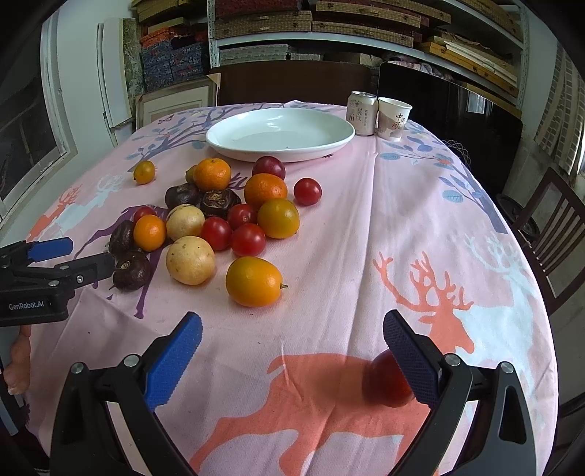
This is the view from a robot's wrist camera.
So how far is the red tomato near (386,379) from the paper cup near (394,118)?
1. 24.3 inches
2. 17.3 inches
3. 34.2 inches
2. 17.3 inches
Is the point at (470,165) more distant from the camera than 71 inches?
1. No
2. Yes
1. No
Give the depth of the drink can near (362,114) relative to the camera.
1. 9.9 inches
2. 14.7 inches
2. 14.7 inches
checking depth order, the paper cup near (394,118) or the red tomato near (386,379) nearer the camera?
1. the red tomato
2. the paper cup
1. the red tomato
